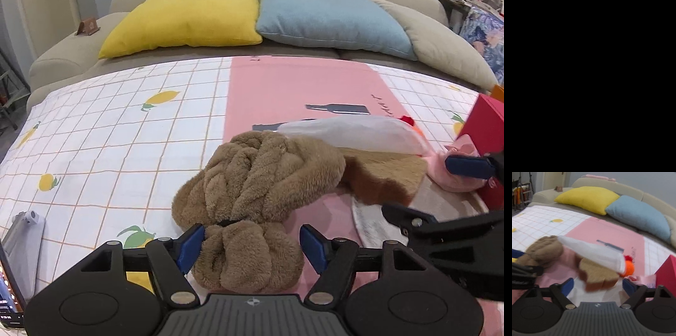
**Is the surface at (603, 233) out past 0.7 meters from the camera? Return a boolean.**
False

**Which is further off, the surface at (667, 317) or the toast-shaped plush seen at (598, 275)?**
The toast-shaped plush seen at (598, 275)

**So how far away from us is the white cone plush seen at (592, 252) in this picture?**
0.178 meters

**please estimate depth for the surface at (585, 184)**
1.041 meters

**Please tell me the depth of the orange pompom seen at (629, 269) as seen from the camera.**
0.204 meters

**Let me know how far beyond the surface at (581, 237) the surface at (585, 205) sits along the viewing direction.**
0.190 meters

